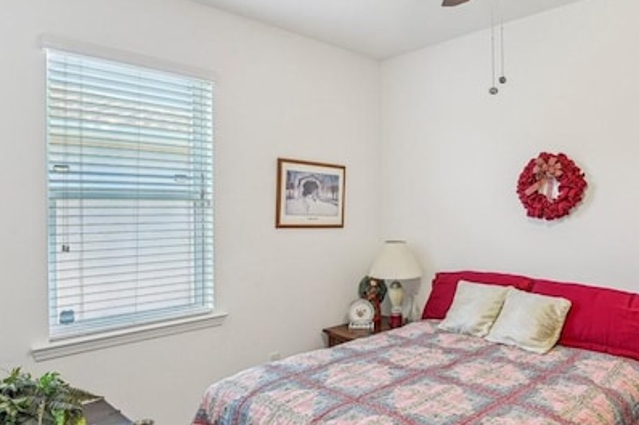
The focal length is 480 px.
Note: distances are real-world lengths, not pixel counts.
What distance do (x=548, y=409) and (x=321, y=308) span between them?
2.10 meters

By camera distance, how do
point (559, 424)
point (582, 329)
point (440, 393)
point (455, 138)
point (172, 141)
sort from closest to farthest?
point (559, 424)
point (440, 393)
point (582, 329)
point (172, 141)
point (455, 138)

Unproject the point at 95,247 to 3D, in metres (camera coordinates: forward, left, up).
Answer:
(2.63, 1.14, -0.19)

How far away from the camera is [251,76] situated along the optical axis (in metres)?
3.21

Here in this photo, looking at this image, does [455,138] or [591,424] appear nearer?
[591,424]

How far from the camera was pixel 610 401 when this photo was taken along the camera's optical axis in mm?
1767

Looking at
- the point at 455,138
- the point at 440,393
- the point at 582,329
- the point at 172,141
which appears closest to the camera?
the point at 440,393

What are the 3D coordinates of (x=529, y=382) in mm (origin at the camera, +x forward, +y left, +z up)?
(1928, -896, -727)

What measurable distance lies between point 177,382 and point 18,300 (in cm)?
94

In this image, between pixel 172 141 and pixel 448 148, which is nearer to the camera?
pixel 172 141

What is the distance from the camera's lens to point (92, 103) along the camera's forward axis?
2.62 meters

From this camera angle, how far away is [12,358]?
2.38 meters

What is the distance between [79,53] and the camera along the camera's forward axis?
2.56 meters

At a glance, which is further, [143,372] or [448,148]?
[448,148]

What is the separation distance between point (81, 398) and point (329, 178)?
213 centimetres

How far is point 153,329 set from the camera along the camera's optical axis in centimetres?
278

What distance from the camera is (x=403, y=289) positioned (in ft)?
12.3

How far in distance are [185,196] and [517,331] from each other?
2035 millimetres

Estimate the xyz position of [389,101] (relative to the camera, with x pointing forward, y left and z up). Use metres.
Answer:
(3.92, -0.59, 0.90)

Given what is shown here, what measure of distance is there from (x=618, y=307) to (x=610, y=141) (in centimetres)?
96

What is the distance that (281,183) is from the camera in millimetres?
3352

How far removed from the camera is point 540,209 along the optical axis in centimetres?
285

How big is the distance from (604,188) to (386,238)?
1743 millimetres
